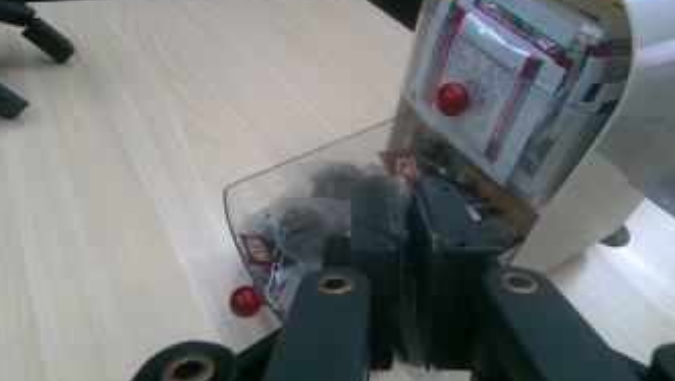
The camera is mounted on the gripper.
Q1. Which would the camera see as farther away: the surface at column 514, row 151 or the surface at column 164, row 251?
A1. surface at column 164, row 251

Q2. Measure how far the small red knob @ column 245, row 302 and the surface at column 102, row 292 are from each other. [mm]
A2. 97

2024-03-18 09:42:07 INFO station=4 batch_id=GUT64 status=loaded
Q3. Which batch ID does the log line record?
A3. The log line records batch ID GUT64.

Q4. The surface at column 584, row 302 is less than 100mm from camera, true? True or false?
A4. false

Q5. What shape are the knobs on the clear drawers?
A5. The knobs are round, like little balls.

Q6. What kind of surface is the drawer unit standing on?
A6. It is standing on a light surface with a wood-grain look.

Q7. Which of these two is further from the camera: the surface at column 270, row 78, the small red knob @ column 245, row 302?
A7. surface at column 270, row 78

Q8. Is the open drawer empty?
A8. No, the open drawer has small packets in it.

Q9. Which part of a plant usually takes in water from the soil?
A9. The roots

